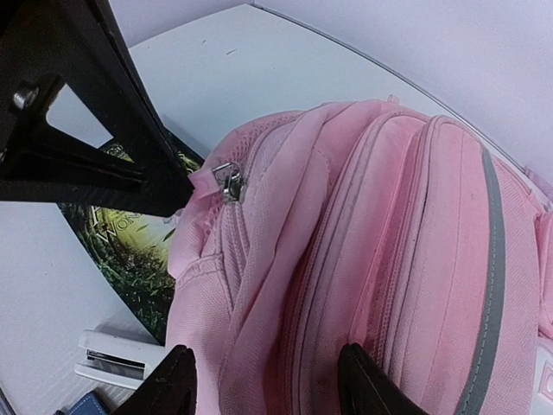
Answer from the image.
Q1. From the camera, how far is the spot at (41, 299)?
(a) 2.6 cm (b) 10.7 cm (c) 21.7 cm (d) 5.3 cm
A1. (c) 21.7 cm

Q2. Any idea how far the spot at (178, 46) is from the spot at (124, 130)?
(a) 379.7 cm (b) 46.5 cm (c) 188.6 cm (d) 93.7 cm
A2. (b) 46.5 cm

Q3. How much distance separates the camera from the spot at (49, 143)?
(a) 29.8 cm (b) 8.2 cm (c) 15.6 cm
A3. (b) 8.2 cm

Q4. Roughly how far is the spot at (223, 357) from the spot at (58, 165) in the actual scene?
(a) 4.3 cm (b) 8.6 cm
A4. (b) 8.6 cm

